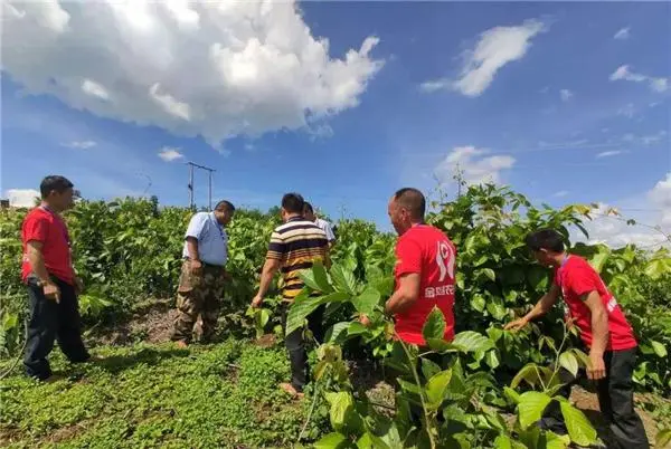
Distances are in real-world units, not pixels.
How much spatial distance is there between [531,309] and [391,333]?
2.63 meters

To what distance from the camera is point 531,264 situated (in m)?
4.14

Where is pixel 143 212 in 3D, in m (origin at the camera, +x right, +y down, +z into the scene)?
(-3.95, -0.24, 9.62)

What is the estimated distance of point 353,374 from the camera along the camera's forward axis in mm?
4930

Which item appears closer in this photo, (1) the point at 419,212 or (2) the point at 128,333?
(1) the point at 419,212

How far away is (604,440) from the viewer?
3.73 metres

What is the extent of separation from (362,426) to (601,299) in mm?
2179

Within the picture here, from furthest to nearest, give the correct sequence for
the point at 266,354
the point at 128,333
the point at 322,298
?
the point at 128,333, the point at 266,354, the point at 322,298

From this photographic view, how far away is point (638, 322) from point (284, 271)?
10.8 ft

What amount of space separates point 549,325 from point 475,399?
2413mm

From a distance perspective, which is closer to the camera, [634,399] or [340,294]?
[340,294]

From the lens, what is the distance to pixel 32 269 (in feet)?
14.4

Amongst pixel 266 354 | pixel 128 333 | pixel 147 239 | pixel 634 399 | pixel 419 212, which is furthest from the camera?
pixel 147 239

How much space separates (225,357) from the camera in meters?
5.14

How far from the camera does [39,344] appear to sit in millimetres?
4547

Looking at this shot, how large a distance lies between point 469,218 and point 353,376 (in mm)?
2025

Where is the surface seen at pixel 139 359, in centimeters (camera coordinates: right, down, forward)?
(-221, 152, 525)

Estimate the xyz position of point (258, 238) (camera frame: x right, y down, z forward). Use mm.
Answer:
(-1186, 216, 7219)

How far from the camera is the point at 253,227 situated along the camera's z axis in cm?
845

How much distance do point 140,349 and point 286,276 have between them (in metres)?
2.49

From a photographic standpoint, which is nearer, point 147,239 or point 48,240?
point 48,240

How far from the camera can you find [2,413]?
3.95 metres

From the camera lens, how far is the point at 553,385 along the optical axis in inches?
77.7
